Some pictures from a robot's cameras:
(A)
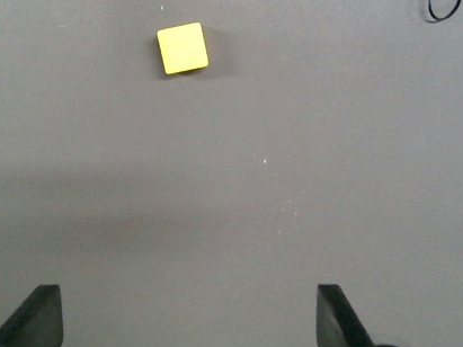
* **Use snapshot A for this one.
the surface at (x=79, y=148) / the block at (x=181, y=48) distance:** 196 mm
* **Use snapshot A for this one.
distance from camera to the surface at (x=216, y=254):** 620 mm
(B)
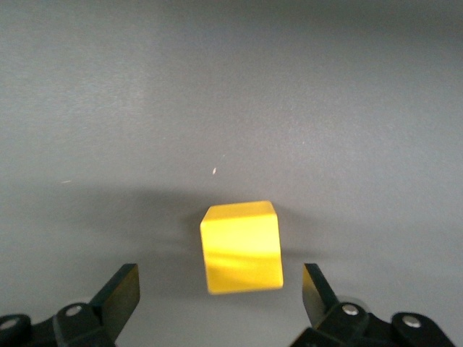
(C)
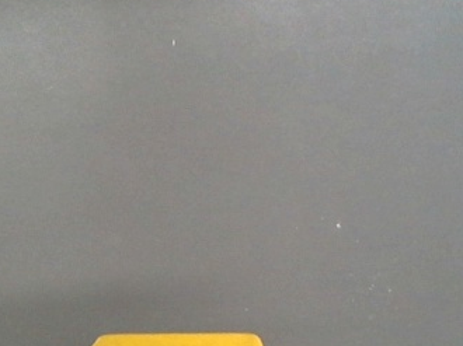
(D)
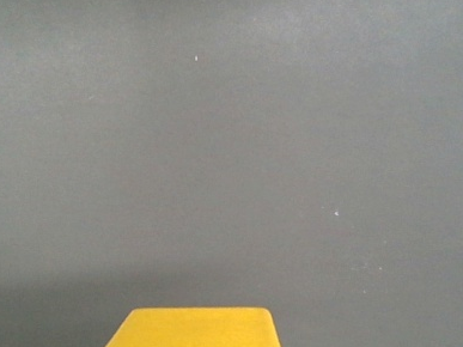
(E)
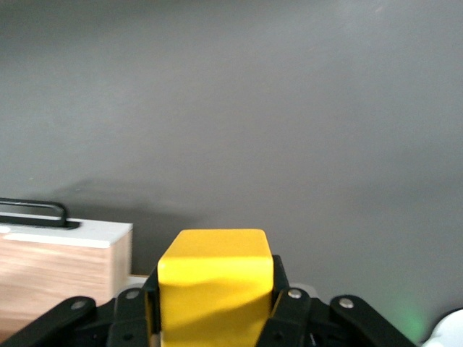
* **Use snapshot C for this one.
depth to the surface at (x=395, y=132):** 534 mm
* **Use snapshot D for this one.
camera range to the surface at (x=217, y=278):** 551 mm
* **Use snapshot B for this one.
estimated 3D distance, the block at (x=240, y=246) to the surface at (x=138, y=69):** 158 mm
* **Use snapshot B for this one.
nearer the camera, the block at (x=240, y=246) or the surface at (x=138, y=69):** The block at (x=240, y=246)
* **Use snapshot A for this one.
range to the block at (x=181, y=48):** 494 mm
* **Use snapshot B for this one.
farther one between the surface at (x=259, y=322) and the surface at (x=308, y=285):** The surface at (x=259, y=322)
